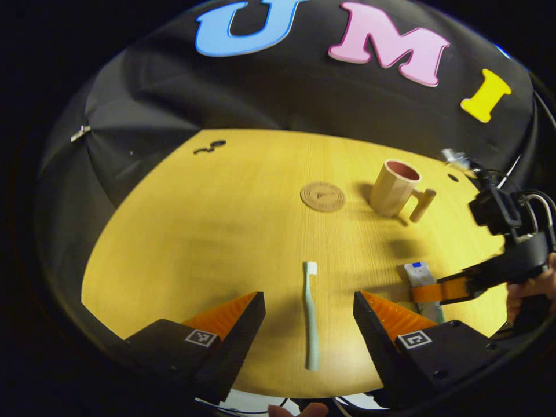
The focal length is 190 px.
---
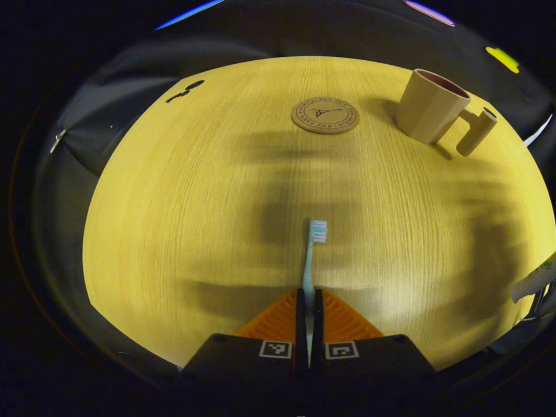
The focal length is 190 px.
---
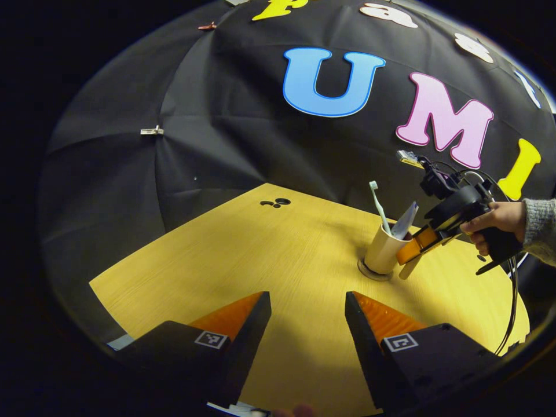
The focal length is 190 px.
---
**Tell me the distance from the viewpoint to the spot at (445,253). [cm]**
around 41.5cm

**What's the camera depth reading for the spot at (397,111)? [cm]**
around 40.7cm

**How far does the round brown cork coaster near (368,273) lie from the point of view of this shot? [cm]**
around 33.4cm

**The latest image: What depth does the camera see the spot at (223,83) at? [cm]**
around 55.6cm

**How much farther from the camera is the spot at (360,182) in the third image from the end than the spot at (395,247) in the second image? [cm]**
25.5cm

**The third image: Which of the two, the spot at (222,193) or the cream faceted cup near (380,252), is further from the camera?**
the spot at (222,193)

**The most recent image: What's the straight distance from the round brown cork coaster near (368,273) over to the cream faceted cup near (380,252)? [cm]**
around 6.0cm

